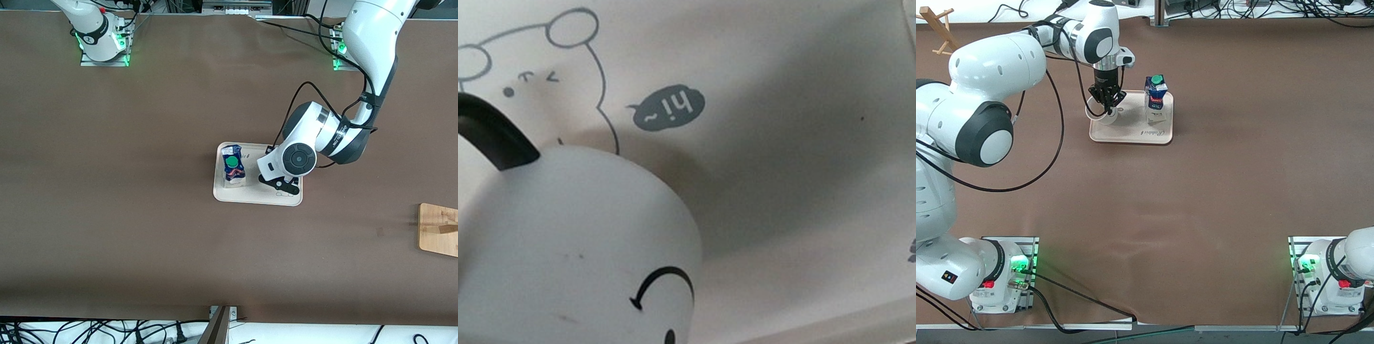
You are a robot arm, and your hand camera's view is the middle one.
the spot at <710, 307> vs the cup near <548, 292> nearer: the cup near <548, 292>
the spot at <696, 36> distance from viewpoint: 192 mm
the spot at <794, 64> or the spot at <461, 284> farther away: the spot at <794, 64>
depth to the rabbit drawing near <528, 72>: 194 mm
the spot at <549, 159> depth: 157 mm
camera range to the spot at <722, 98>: 201 mm
